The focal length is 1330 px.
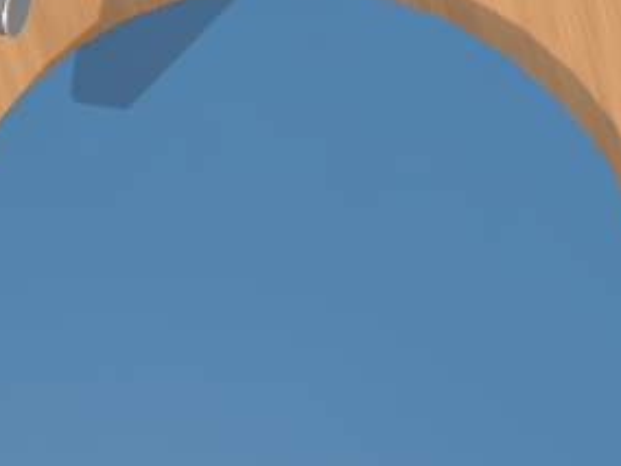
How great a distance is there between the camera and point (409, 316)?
0.165 metres

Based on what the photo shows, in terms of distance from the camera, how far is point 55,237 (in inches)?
6.69

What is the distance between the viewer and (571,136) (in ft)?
0.535

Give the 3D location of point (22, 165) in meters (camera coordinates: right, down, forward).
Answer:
(-0.037, -0.009, 0.170)

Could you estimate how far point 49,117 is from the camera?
0.558ft

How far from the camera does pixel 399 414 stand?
16.5cm

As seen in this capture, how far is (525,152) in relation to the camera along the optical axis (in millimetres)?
164

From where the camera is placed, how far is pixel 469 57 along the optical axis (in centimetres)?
16.5

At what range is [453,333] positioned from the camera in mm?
164
